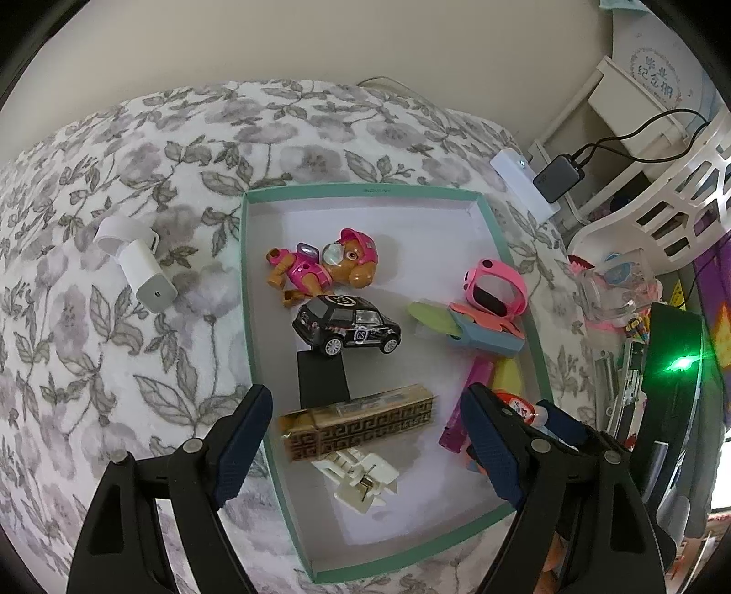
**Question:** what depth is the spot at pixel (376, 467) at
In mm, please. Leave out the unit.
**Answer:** 141

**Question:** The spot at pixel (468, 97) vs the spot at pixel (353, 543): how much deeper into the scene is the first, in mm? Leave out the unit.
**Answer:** 205

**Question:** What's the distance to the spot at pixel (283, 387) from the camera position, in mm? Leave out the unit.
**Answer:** 187

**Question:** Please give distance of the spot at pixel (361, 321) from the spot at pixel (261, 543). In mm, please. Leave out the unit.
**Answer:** 180

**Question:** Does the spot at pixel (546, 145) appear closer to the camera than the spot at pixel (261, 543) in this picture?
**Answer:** No

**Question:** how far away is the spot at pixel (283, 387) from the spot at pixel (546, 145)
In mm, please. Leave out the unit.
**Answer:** 652

